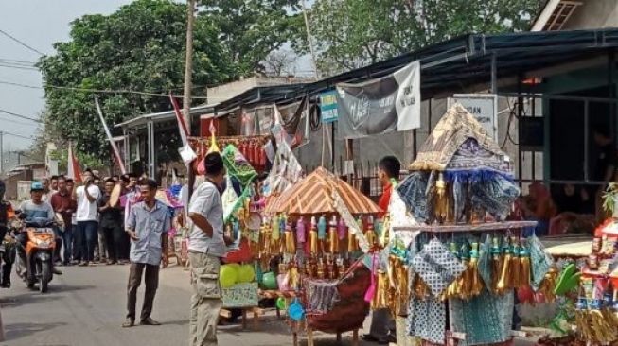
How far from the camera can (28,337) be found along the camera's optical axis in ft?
30.9

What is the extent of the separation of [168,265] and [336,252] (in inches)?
408

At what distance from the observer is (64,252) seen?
698 inches

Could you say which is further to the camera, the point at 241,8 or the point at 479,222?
the point at 241,8

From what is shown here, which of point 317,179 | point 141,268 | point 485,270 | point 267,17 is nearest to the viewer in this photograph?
point 485,270

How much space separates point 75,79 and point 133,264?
21424mm

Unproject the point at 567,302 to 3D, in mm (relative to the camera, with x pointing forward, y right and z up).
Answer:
(6727, 2102, -1059)

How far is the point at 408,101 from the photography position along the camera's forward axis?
919cm

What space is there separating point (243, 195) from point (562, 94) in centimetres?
586

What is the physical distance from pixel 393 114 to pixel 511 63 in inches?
86.7

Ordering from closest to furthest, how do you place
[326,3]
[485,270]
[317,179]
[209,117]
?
[485,270]
[317,179]
[209,117]
[326,3]

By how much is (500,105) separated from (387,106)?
658 cm

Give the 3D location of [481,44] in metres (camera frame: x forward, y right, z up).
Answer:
(8.12, 1.69, 1.26)

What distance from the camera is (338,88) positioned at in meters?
10.9

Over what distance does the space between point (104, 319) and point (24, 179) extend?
6207 centimetres

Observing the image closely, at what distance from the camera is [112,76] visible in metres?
28.8

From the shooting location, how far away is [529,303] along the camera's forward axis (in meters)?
6.70

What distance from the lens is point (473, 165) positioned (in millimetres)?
5699

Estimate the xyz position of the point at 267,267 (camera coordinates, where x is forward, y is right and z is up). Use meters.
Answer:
(9.26, -0.47, -1.05)

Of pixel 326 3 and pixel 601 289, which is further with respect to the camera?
pixel 326 3

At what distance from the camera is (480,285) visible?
570cm

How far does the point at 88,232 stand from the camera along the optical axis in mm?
17094

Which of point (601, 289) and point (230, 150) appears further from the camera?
point (230, 150)
